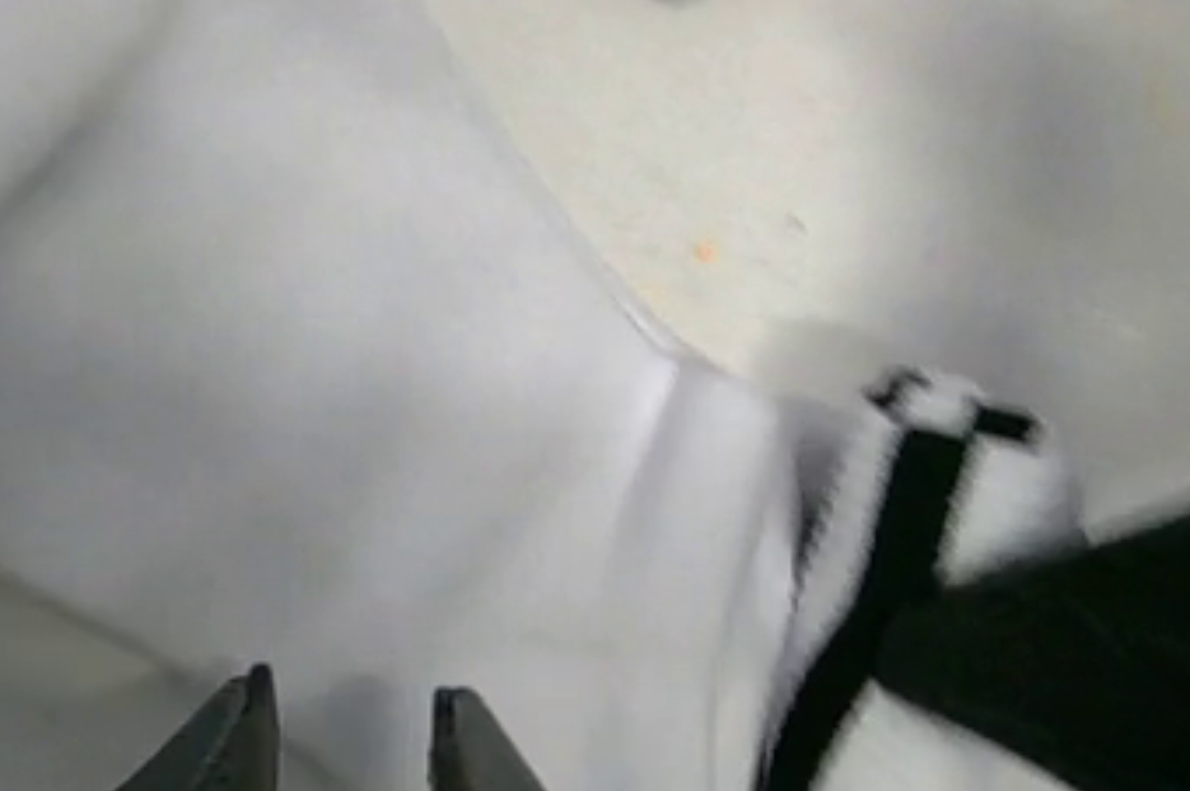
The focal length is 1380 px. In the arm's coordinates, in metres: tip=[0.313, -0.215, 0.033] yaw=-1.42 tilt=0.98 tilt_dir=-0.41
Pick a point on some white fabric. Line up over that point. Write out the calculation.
White fabric: at (239, 348)
Where the gripper would land: (236, 678)
Gap right in the image: about 0.000 m
Gap up in the image: about 0.039 m
Image right, in the arm's axes = (cos(yaw), sin(yaw)) = (cos(-1.42), sin(-1.42)) = (0.150, -0.989)
Image up, in the arm's axes = (-sin(yaw), cos(yaw)) = (0.989, 0.150)
Move = gap right * image right + gap up * image up = 0.000 * (0.150, -0.989) + 0.039 * (0.989, 0.150) = (0.039, 0.006) m
Target = tip + move = (0.313, -0.215) + (0.039, 0.006) = (0.352, -0.209) m
Distance to move = sqrt(0.039^2 + 0.006^2) = 0.039 m
Lined up to begin with (within 0.02 m)? 0.039 >= 0.02, so no
